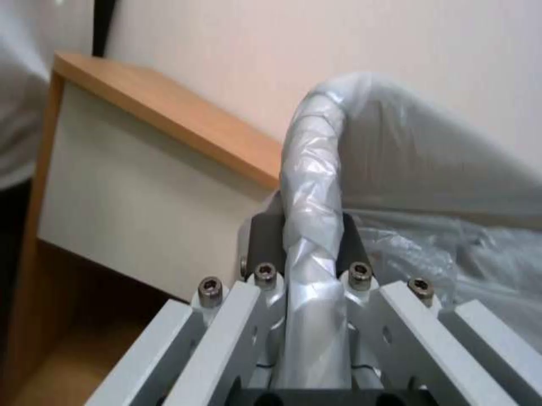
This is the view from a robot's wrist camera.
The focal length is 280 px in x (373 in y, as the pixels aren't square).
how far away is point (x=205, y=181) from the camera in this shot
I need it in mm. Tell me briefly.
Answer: The camera is separated from point (x=205, y=181) by 321 mm.
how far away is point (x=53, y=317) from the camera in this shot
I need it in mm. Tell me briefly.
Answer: The camera is separated from point (x=53, y=317) by 431 mm.
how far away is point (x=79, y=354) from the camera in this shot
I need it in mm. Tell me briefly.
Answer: The camera is separated from point (x=79, y=354) by 483 mm.
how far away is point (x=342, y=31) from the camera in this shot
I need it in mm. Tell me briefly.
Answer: The camera is separated from point (x=342, y=31) by 618 mm.
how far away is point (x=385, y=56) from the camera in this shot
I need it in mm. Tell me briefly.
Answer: The camera is separated from point (x=385, y=56) by 640 mm.
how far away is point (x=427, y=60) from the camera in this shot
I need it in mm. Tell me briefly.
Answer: The camera is separated from point (x=427, y=60) by 653 mm.
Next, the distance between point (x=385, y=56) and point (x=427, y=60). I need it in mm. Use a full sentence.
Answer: A straight line from point (x=385, y=56) to point (x=427, y=60) would be 106 mm long.
